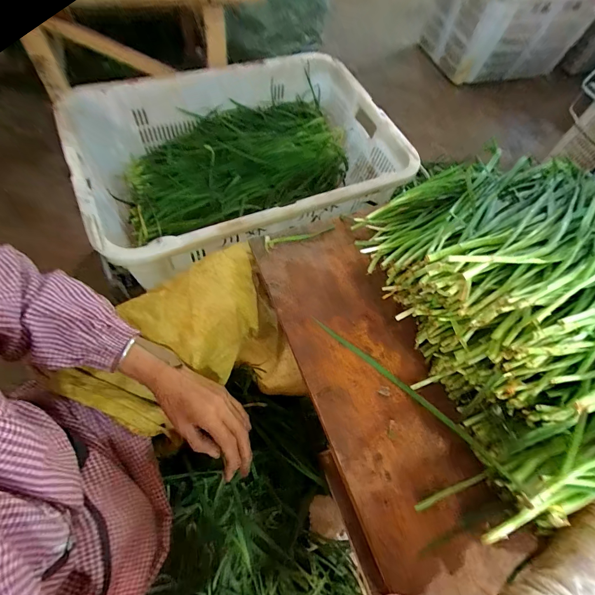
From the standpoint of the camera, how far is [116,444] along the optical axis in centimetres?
40.3

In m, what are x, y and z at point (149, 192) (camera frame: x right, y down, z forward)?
(-0.389, -0.276, 0.865)

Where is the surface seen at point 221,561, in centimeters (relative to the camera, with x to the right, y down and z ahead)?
(-12.0, 41.4, 51.9)

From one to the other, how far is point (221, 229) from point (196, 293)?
194 millimetres

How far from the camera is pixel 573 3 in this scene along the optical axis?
1.248 metres

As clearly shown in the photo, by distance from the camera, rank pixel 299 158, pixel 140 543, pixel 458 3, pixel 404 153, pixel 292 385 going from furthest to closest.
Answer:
pixel 458 3 > pixel 299 158 > pixel 404 153 > pixel 292 385 > pixel 140 543

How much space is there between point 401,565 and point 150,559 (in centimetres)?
27.0

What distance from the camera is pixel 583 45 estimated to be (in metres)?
1.435

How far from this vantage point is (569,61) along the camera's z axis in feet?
4.922

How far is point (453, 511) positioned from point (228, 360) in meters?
0.346

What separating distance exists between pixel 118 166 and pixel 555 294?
103.5 cm

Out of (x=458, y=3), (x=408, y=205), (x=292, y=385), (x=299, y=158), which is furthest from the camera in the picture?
(x=458, y=3)

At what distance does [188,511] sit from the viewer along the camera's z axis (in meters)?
0.544

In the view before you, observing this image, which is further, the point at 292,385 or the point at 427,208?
the point at 292,385

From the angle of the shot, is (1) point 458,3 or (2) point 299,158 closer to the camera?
(2) point 299,158

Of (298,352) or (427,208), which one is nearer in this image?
(298,352)

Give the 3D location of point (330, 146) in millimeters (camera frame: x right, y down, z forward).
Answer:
(91, -422, 919)

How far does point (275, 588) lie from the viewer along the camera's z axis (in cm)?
51.8

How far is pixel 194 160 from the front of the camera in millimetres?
849

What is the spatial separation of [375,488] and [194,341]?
0.894ft

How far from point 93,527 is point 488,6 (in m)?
1.801

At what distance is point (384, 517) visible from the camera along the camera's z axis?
33.5 centimetres

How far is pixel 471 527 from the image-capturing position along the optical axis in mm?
340
